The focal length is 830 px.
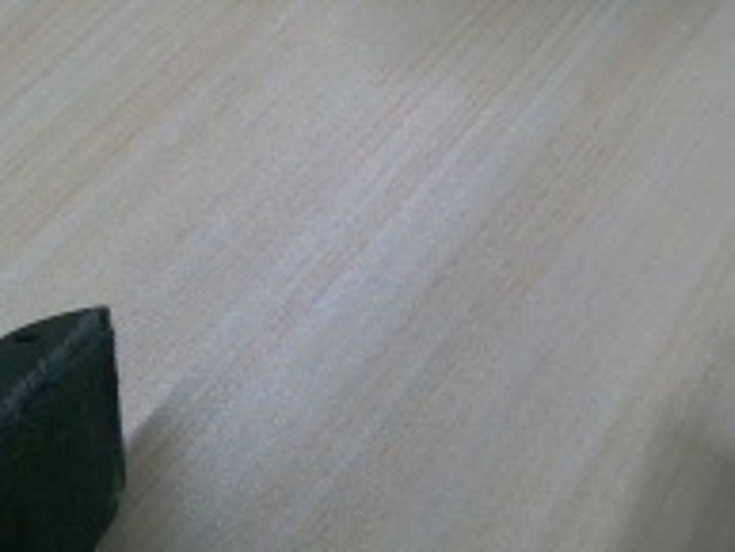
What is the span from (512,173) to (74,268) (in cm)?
6.6

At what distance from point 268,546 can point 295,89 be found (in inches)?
2.84

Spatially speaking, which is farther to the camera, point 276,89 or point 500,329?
point 276,89

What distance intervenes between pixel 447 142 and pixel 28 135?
0.215ft

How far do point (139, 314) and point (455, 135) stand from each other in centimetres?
5.5

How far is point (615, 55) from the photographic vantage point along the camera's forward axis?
0.138 m

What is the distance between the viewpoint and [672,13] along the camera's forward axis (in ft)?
0.469

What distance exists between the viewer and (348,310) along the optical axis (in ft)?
0.377

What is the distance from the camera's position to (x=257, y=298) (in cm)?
11.6

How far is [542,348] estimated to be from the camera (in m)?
0.112

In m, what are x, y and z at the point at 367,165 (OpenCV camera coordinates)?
(0.000, -0.017, 0.127)

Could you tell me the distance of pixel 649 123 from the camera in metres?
0.131

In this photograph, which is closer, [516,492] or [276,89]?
[516,492]

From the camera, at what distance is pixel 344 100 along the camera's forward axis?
0.438 ft

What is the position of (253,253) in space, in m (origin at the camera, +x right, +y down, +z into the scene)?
(-0.016, -0.003, 0.119)

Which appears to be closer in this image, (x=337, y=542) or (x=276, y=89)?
(x=337, y=542)

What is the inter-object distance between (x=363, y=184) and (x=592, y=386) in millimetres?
45

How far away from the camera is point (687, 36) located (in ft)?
0.461

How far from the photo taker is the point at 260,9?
0.471 ft

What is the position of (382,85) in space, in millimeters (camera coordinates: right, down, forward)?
(2, -31, 135)

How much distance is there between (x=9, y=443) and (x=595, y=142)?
9.6 centimetres
